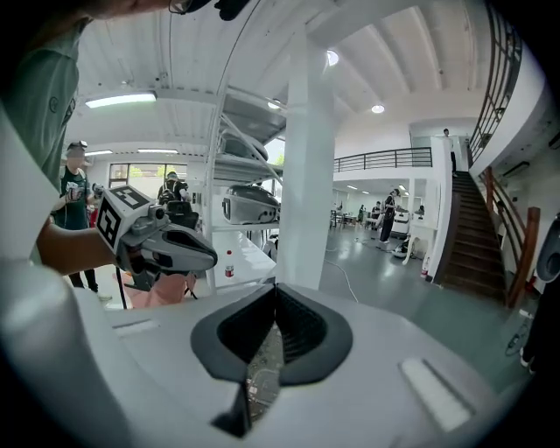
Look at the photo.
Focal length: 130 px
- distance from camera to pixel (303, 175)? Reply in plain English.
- Pixel (303, 175) appears at a camera distance of 27.2 in.
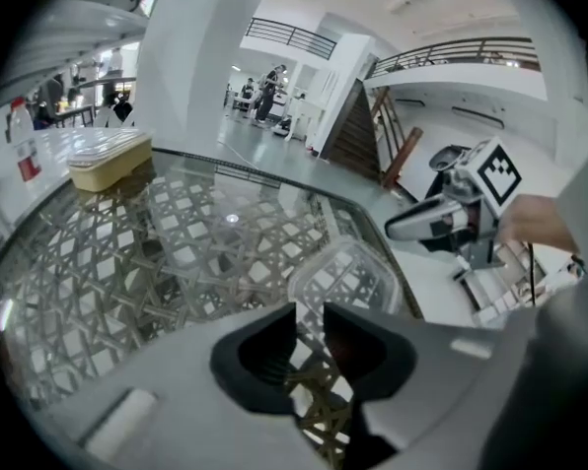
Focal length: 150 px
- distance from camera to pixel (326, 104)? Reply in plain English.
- Pixel (326, 104) appears at a camera distance of 80.3 in.
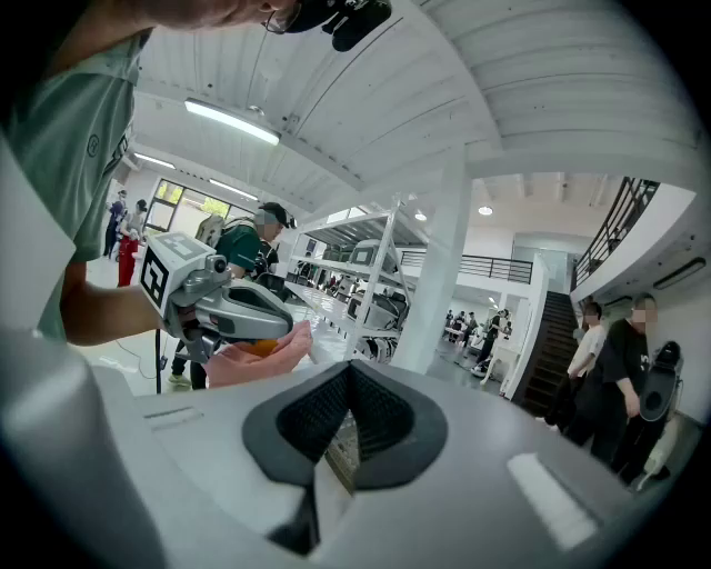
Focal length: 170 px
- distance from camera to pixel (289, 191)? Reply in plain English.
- Pixel (289, 191) appears at a camera distance of 145.9 in.
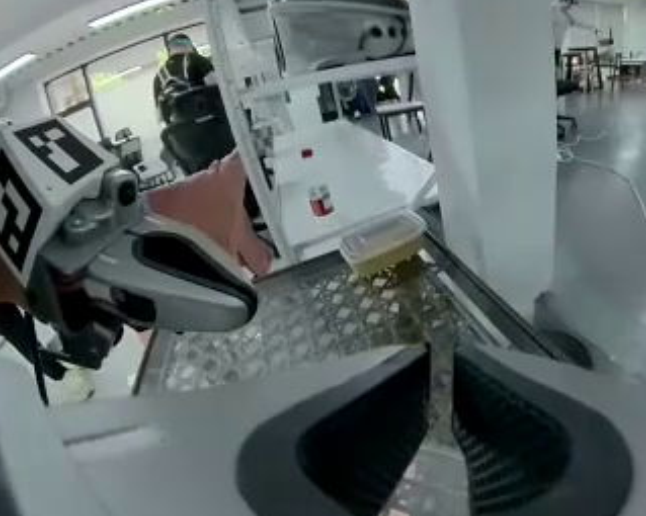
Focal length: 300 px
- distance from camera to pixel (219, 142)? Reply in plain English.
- Pixel (219, 142) appears at a camera distance of 71.5 in.
